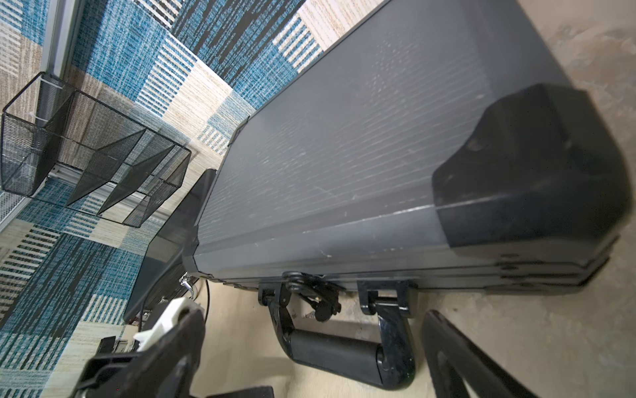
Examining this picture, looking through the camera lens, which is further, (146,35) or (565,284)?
(146,35)

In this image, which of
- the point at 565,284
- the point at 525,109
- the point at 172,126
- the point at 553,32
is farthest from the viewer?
the point at 172,126

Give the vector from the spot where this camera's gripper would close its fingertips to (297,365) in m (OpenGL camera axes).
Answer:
(-0.017, -0.103, -0.125)

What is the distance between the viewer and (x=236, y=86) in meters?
0.518

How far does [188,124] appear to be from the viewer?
602 mm

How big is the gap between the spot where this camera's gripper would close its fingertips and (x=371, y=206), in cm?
5.5

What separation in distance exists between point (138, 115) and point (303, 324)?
0.654 meters

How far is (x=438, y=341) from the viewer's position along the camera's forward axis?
8.5 cm

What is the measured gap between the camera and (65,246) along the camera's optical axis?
684mm

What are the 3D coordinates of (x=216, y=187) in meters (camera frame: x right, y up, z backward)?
(-0.126, 0.012, -0.288)

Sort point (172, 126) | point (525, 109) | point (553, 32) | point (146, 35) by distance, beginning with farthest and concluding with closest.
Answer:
point (172, 126) > point (146, 35) > point (553, 32) > point (525, 109)

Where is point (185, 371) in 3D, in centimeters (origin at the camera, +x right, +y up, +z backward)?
(-4.8, -6.0, -8.3)

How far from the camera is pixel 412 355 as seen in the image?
0.475ft

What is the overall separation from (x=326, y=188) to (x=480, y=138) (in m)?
0.078

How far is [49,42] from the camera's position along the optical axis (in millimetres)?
417

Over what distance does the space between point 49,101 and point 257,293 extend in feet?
2.067

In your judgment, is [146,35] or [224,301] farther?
[146,35]

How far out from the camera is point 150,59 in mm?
477

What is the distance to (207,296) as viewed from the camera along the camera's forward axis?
40.3cm

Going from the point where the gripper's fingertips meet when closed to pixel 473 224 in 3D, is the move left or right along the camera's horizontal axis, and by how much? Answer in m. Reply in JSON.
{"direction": "right", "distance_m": 0.056}

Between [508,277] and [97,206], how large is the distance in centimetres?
107.6

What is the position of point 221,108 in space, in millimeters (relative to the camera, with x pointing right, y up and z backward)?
(-233, 208, -563)

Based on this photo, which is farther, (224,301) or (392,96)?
(224,301)

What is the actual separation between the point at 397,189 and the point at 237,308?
0.312 meters

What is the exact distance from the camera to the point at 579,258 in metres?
0.079

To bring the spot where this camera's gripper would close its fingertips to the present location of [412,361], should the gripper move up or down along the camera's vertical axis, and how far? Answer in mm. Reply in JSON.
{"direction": "down", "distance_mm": 48}

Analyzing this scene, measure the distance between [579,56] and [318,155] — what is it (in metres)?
0.209
